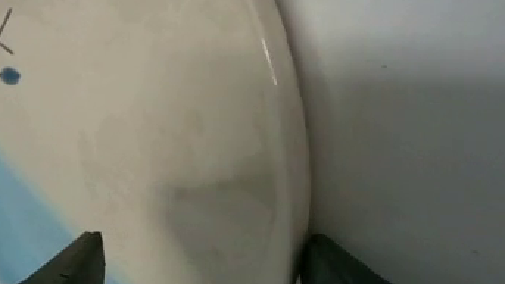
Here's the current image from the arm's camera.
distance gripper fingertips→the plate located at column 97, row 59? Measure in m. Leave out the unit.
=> 0.064
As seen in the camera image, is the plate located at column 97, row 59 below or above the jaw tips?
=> above
